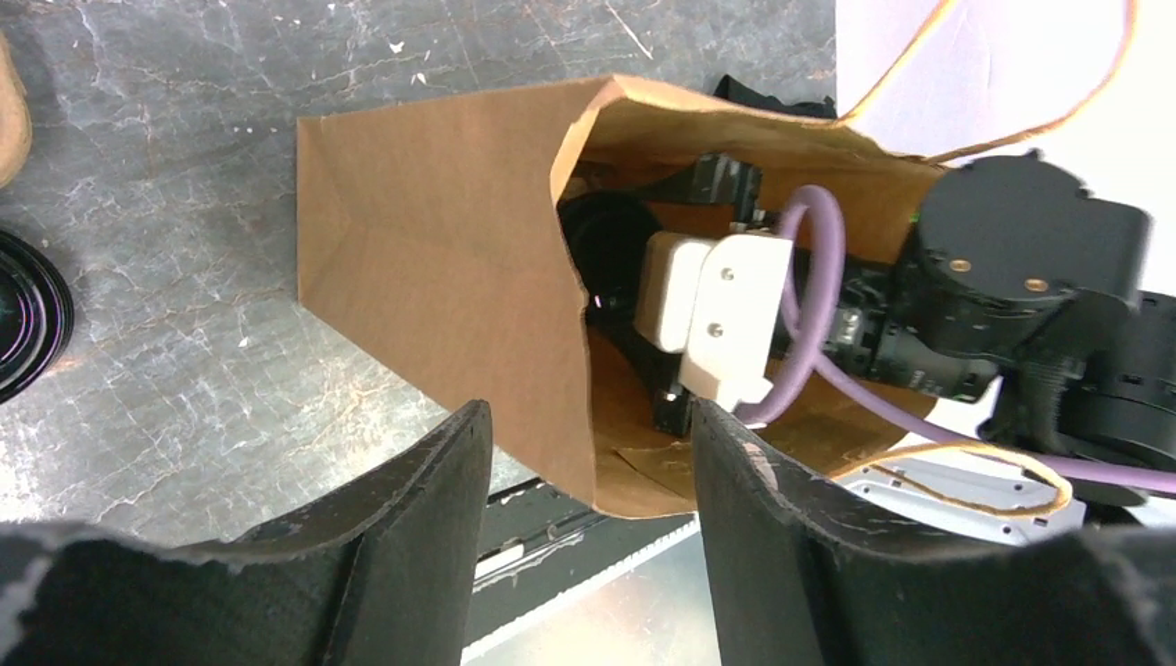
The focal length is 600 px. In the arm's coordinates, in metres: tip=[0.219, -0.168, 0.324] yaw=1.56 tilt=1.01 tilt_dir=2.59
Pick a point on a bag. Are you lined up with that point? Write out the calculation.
Bag: at (438, 278)
Going straight down, the gripper lands at: (291, 338)
Gap right in the picture ≈ 0.008 m
Gap up in the picture ≈ 0.035 m
Picture right, in the arm's axes = (cos(yaw), sin(yaw)) = (cos(1.56), sin(1.56)) = (0.011, 1.000)
Picture up, in the arm's axes = (-sin(yaw), cos(yaw)) = (-1.000, 0.011)
Move = gap right * picture right + gap up * picture up = 0.008 * (0.011, 1.000) + 0.035 * (-1.000, 0.011) = (-0.035, 0.008) m
Goal = tip + move = (0.219, -0.168) + (-0.035, 0.008) = (0.184, -0.160) m
Length of the move = sqrt((-0.035)^2 + 0.008^2) = 0.036 m
Lined up (within 0.02 m)? 0.036 >= 0.02, so no
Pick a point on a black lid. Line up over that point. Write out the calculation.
Black lid: at (35, 292)
Going straight down, the gripper lands at: (291, 338)
Gap right in the picture ≈ -0.120 m
Gap up in the picture ≈ 0.032 m
Picture right, in the arm's axes = (cos(yaw), sin(yaw)) = (cos(1.56), sin(1.56)) = (0.011, 1.000)
Picture up, in the arm's axes = (-sin(yaw), cos(yaw)) = (-1.000, 0.011)
Move = gap right * picture right + gap up * picture up = -0.120 * (0.011, 1.000) + 0.032 * (-1.000, 0.011) = (-0.033, -0.120) m
Goal = tip + move = (0.219, -0.168) + (-0.033, -0.120) = (0.186, -0.288) m
Length of the move = sqrt((-0.033)^2 + (-0.120)^2) = 0.124 m
Lined up before moving (within 0.02 m)? 0.124 >= 0.02, so no
